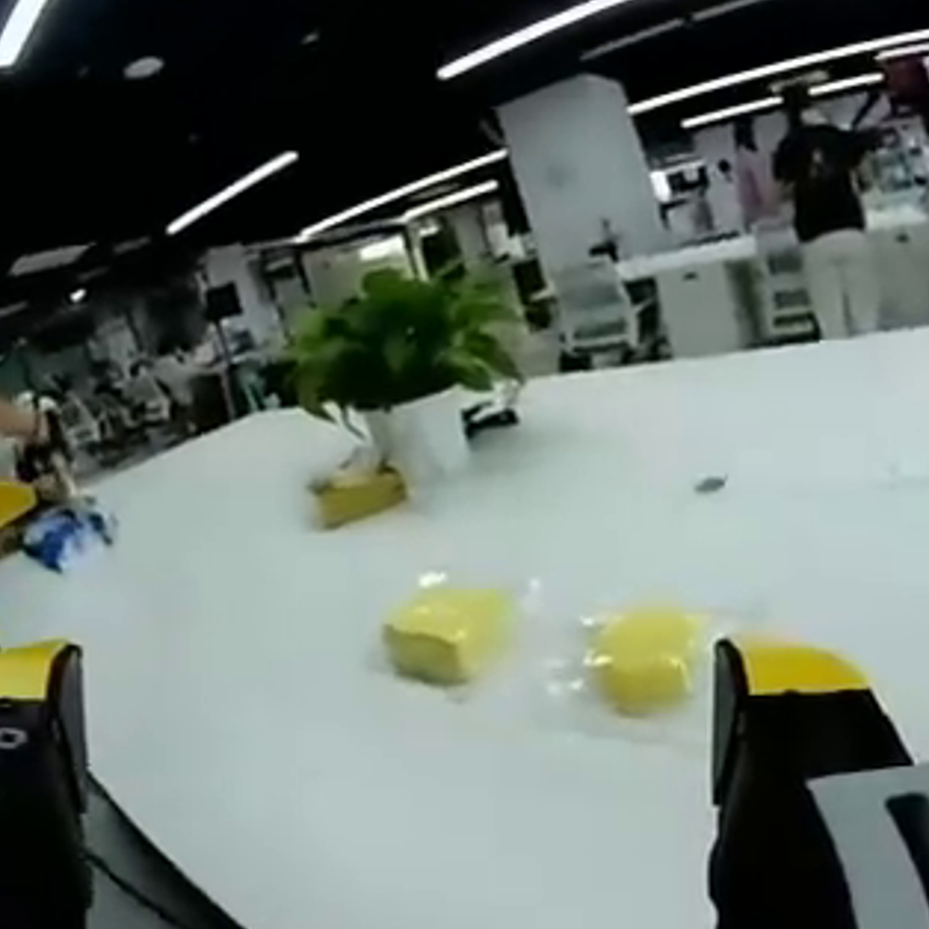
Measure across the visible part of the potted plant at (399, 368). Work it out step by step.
Actual size ≈ 27.8 cm
Opposite edges: (361, 423), (466, 276)
Size in pixels = √((466 - 361)² + (423 - 276)²) = 181 px
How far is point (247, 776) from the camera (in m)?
0.385
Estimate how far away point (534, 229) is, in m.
5.712
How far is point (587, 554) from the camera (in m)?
0.582
